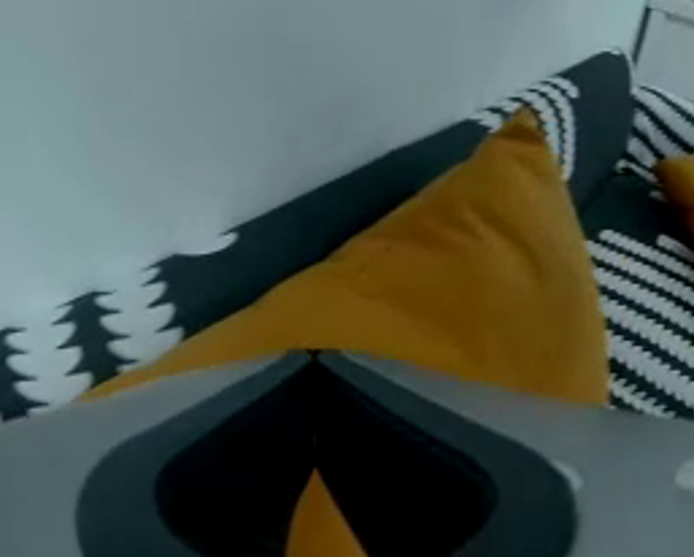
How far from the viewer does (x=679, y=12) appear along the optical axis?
36.88 inches

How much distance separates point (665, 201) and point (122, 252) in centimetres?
108.3

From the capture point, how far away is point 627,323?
618mm

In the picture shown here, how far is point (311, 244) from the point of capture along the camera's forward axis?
13.54 inches

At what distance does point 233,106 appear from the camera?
0.873 feet

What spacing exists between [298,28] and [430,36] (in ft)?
0.57

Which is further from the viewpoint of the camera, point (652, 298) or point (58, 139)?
point (652, 298)

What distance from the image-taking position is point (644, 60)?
1113 mm

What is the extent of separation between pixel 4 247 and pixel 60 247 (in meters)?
0.04

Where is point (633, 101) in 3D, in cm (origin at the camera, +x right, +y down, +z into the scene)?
(76.3, -41.6, 87.8)

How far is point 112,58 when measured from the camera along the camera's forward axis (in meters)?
0.19

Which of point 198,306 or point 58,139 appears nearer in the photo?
point 58,139

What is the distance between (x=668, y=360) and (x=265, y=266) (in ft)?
2.04

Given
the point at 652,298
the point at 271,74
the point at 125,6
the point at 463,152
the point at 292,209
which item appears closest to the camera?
the point at 125,6

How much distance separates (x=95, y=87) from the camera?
7.69 inches

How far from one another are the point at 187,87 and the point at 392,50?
0.20 meters

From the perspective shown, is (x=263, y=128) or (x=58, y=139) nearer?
(x=58, y=139)

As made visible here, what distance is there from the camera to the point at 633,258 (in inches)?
28.26

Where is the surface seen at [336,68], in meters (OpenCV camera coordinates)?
(-0.008, -0.173, 0.308)

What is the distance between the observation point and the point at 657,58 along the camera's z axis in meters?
1.07

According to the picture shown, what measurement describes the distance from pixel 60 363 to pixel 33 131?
14.9 cm

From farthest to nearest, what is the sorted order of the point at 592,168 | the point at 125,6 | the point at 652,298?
1. the point at 592,168
2. the point at 652,298
3. the point at 125,6

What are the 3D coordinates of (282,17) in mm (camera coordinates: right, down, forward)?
(-46, -184, 247)
